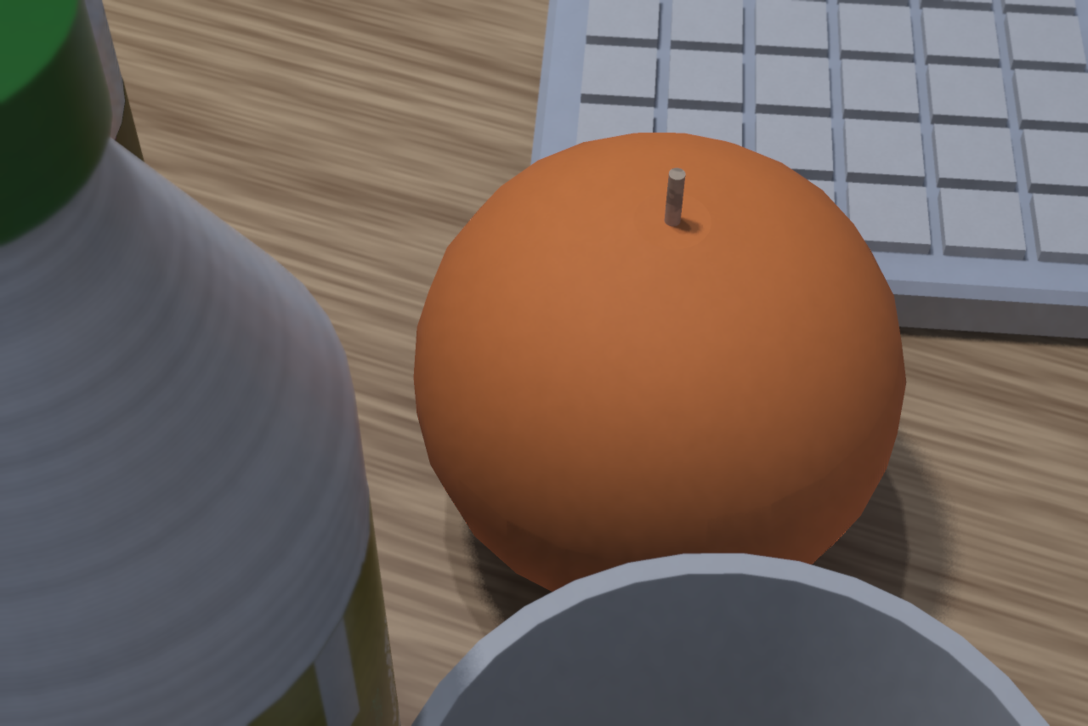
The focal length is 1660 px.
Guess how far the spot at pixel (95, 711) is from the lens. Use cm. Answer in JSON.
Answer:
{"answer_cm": 15.3}
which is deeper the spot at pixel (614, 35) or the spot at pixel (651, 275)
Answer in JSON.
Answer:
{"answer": "spot at pixel (614, 35)"}
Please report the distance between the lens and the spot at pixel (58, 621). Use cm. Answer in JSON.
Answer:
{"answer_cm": 14.7}
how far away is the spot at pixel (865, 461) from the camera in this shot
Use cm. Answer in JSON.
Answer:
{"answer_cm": 26.2}
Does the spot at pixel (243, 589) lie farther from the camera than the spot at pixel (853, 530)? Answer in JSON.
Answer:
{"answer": false}
